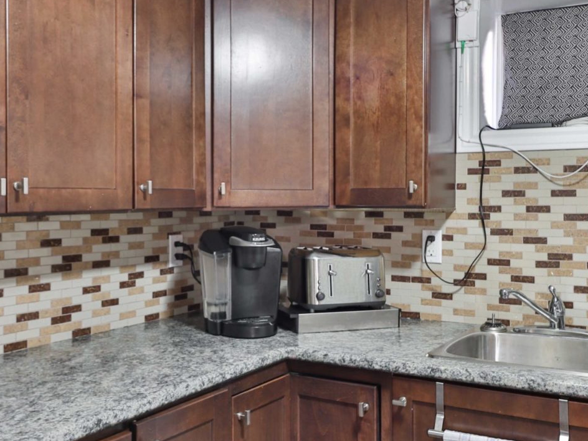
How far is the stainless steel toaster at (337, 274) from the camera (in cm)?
236.7
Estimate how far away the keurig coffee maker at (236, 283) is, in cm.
224.0
